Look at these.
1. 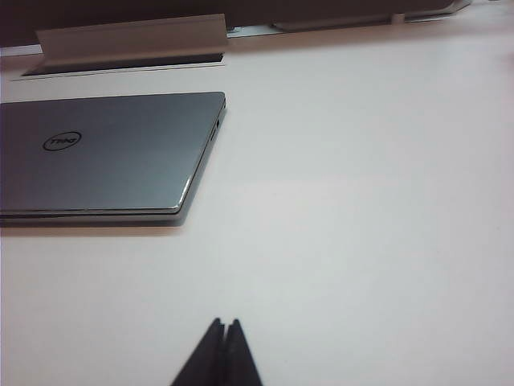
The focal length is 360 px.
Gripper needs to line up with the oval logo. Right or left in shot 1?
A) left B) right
A
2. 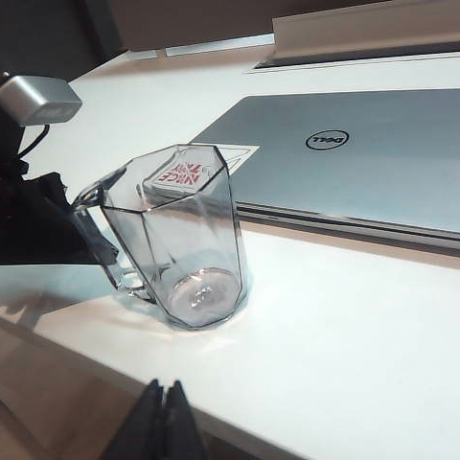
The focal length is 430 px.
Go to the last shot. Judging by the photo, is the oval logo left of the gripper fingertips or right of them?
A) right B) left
A
